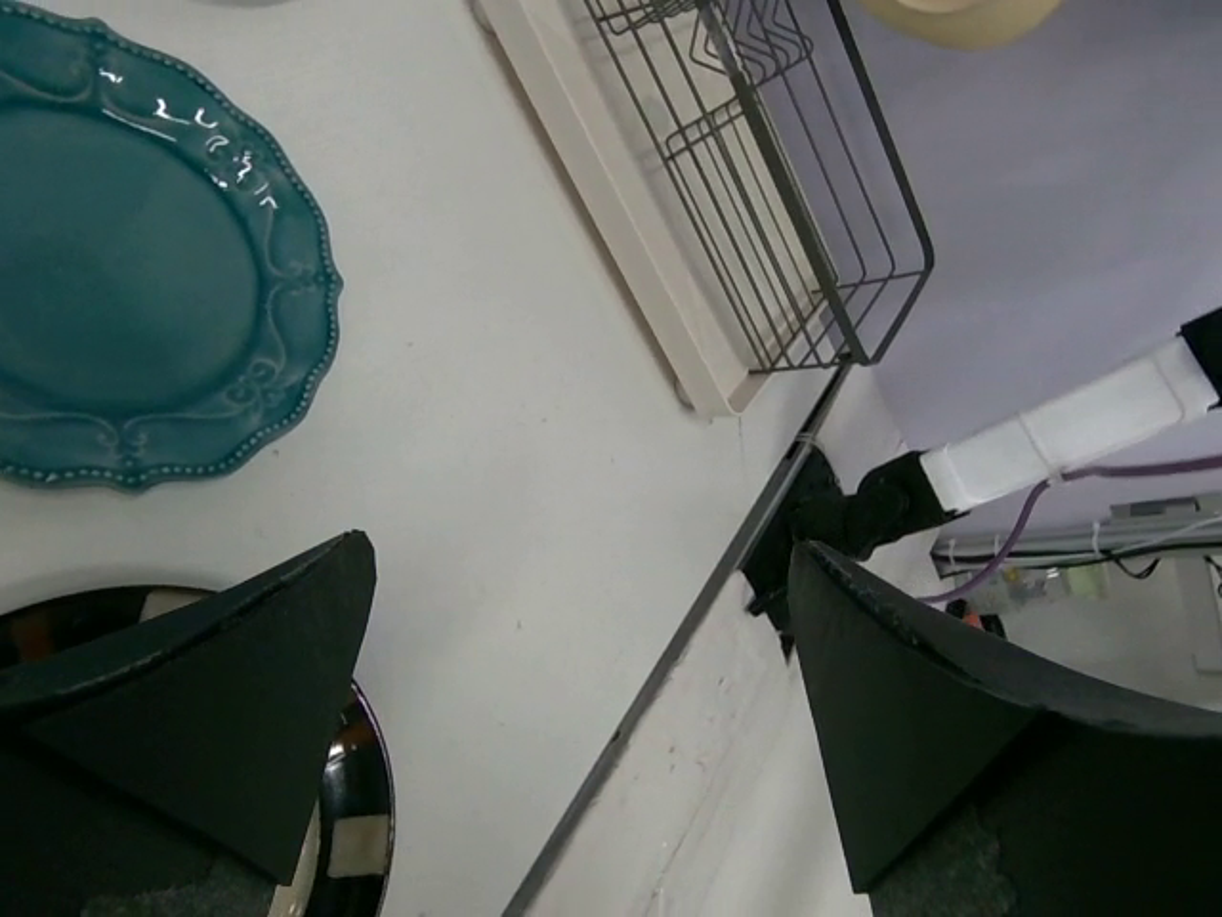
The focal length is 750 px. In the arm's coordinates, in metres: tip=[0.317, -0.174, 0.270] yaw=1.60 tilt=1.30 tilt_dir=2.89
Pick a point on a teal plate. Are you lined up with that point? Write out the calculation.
Teal plate: at (172, 285)
Going straight down, the gripper lands at: (181, 622)
Gap right in the image: about -0.032 m
Gap up in the image: about 0.149 m
Image right, in the arm's axes = (cos(yaw), sin(yaw)) = (cos(1.60), sin(1.60)) = (-0.029, 1.000)
Image up, in the arm's axes = (-sin(yaw), cos(yaw)) = (-1.000, -0.029)
Move = gap right * image right + gap up * image up = -0.032 * (-0.029, 1.000) + 0.149 * (-1.000, -0.029) = (-0.148, -0.036) m
Goal = tip + move = (0.317, -0.174) + (-0.148, -0.036) = (0.169, -0.210) m
Length of the move = sqrt((-0.148)^2 + (-0.036)^2) = 0.152 m
Lined up (within 0.02 m)? 0.152 >= 0.02, so no
